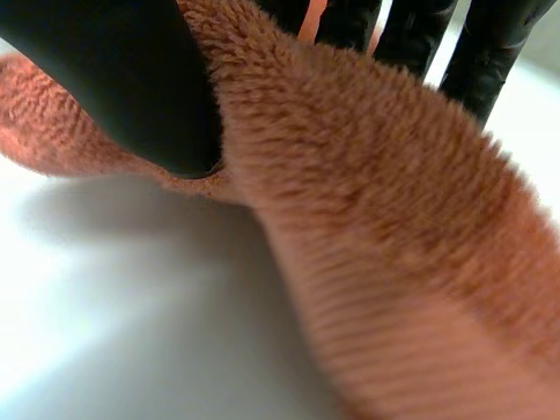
Camera distance of the point at (553, 181)? Use inches.

10.9

Give the 3D distance separating the point at (528, 126) and the point at (533, 50). Use inches.

12.5

Which one is deeper in the image, the point at (528, 126) or the point at (533, 50)?

point at (533, 50)

Distance from camera to the point at (533, 79): does it exceed 40 in?

No.

